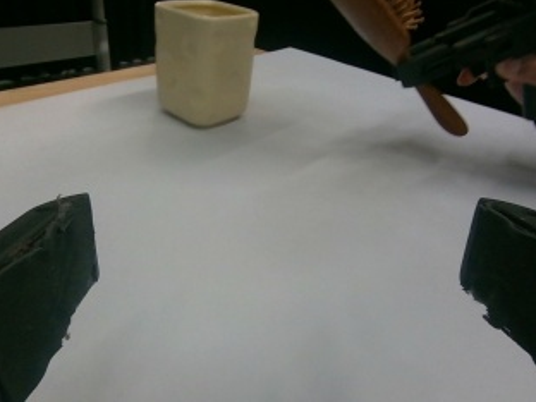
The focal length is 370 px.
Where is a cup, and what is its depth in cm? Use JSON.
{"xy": [205, 28], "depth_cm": 32.9}
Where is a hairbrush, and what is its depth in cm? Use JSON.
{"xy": [382, 11], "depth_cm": 28.7}
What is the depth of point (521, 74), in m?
0.304
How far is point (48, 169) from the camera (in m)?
0.301
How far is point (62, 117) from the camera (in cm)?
37.9
